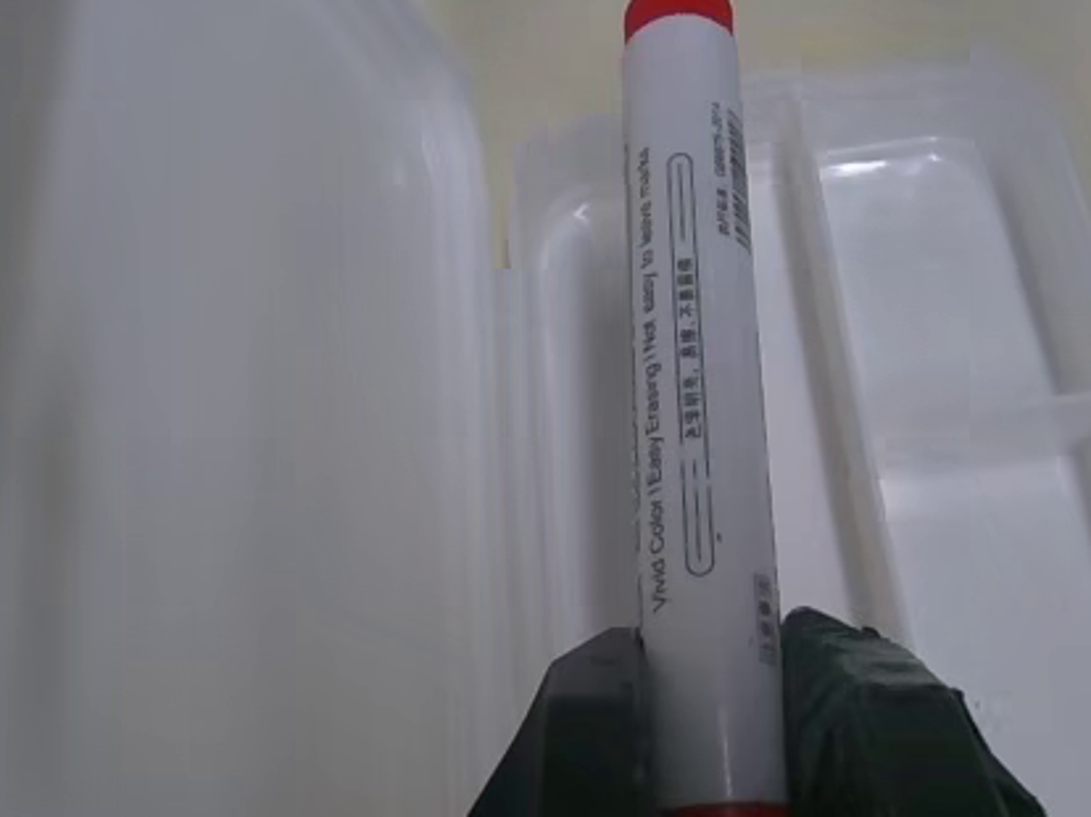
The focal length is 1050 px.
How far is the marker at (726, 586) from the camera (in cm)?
10.2
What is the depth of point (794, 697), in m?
0.090
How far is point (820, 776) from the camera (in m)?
0.081
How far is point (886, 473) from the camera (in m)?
0.157
